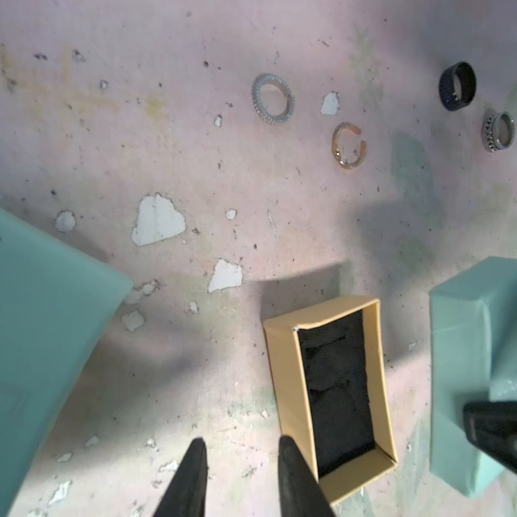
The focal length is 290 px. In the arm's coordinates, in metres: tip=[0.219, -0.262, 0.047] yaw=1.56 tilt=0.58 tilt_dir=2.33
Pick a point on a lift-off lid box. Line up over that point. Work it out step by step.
Lift-off lid box: pixel (330, 395)
Where the gripper would land: (209, 396)
Gap right in the image: about 0.054 m
Gap up in the image: about -0.005 m
Image right, in the arm's axes = (cos(yaw), sin(yaw)) = (cos(1.56), sin(1.56)) = (0.011, 1.000)
Image up, in the arm's axes = (-sin(yaw), cos(yaw)) = (-1.000, 0.011)
Move = gap right * image right + gap up * image up = 0.054 * (0.011, 1.000) + (-0.005) * (-1.000, 0.011) = (0.006, 0.054) m
Goal = tip + move = (0.219, -0.262) + (0.006, 0.054) = (0.225, -0.208) m
Distance to move = sqrt(0.006^2 + 0.054^2) = 0.054 m
Already lined up (within 0.02 m)? 0.054 >= 0.02, so no
